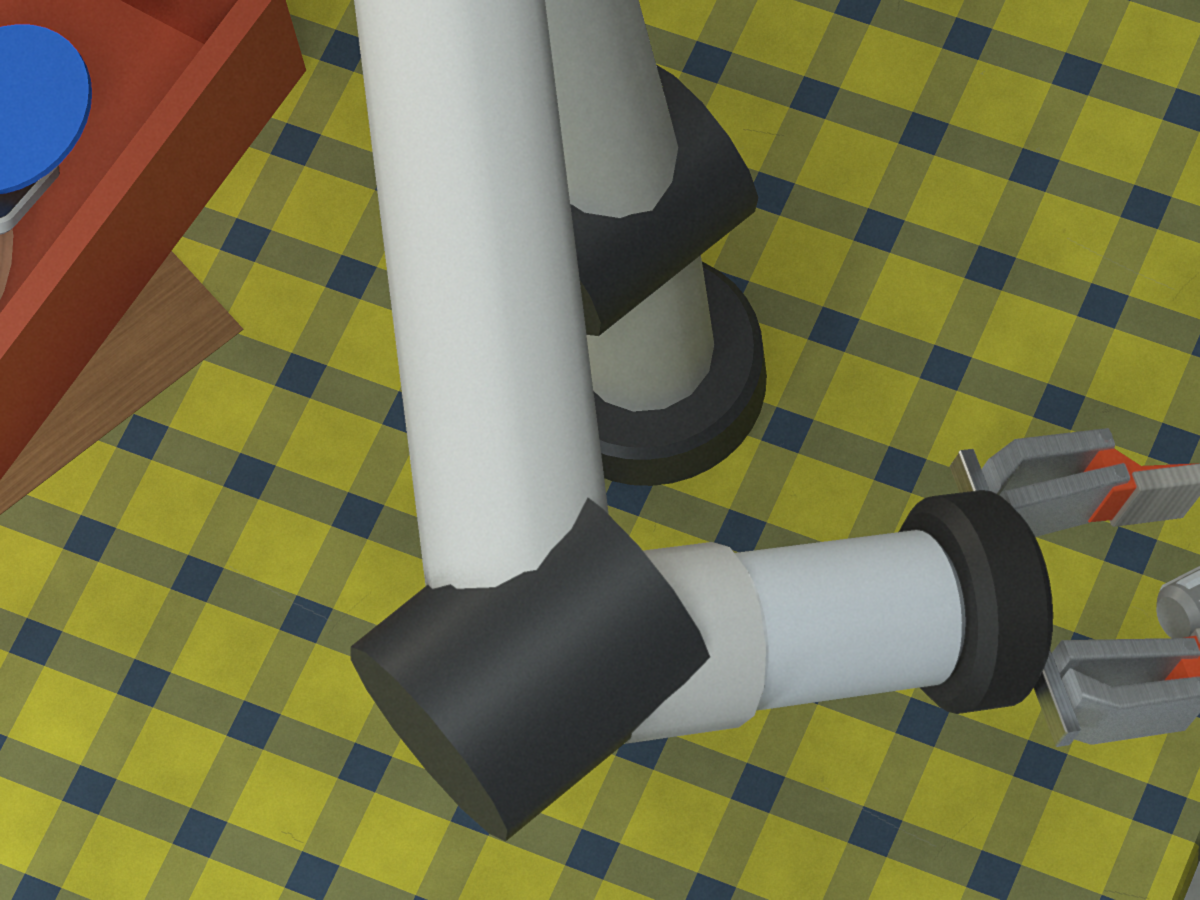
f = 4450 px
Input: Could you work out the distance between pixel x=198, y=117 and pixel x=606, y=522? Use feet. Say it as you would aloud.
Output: two feet
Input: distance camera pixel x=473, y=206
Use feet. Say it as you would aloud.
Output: five feet
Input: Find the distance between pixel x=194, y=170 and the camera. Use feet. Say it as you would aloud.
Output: seven feet
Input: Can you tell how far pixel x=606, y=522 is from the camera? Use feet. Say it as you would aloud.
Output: five feet
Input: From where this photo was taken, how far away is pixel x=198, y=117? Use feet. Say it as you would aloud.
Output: seven feet
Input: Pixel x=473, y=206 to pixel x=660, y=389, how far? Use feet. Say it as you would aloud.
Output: two feet
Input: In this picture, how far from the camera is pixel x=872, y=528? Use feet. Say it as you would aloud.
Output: seven feet
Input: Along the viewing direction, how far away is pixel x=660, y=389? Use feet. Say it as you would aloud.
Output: six feet
